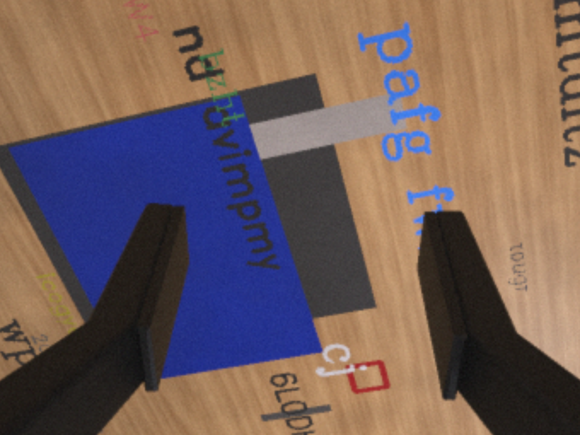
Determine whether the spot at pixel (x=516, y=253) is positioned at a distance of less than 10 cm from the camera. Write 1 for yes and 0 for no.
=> 0
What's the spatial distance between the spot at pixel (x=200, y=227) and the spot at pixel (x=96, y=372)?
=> The distance is about 162 mm.
